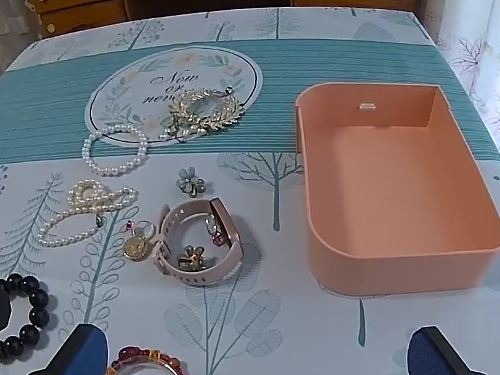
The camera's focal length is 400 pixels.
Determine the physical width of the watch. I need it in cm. 6.0
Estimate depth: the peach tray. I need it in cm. 29.2
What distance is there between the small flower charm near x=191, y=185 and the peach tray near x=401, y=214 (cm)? 16.6
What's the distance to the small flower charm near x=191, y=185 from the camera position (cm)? 31.5
